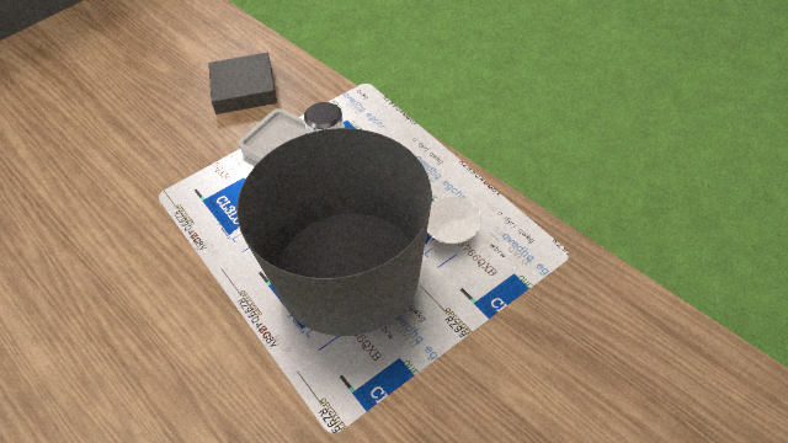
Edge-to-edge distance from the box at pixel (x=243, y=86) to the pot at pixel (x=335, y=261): 27 cm
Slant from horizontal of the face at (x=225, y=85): 0°
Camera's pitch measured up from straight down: 38°
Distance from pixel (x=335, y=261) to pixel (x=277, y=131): 28 cm
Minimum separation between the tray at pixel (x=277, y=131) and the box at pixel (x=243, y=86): 3 cm
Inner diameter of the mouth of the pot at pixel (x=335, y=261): 23 cm
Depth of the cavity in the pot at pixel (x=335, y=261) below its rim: 15 cm
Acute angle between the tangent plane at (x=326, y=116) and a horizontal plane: 1°
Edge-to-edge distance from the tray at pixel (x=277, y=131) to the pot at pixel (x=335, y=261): 13 cm
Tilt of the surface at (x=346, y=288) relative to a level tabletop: 84°
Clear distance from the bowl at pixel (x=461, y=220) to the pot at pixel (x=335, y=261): 2 cm
